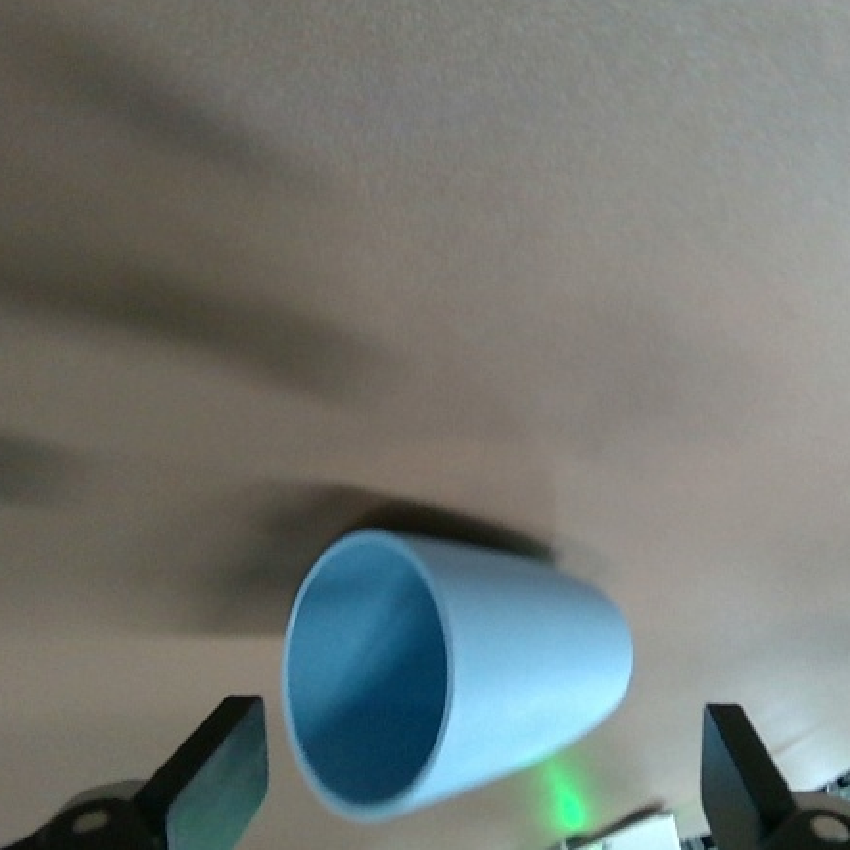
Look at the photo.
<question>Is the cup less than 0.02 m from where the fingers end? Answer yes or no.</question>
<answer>No.</answer>
